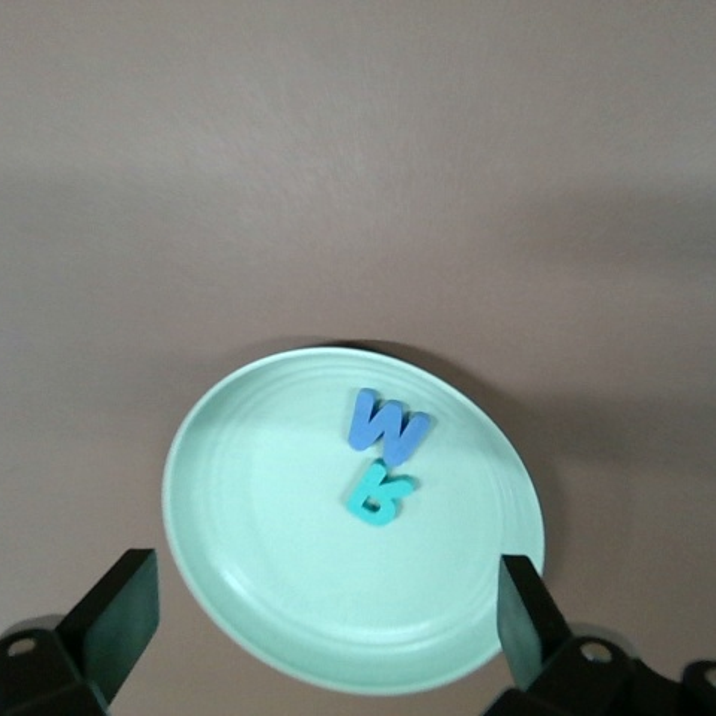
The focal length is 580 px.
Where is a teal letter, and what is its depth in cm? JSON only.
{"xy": [376, 495], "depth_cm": 30.1}
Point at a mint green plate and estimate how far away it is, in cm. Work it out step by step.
Position in the image: (257, 566)
Edge pixels: (164, 520), (542, 520)
Apparent span = 542 − 164 = 378 px
Real span ≈ 19.8 cm
Depth = focal length × real span ÷ apparent span = 580 × 19.8 ÷ 378 = 30.4 cm
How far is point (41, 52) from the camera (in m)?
0.285
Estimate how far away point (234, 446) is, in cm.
31.6
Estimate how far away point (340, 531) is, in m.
0.320
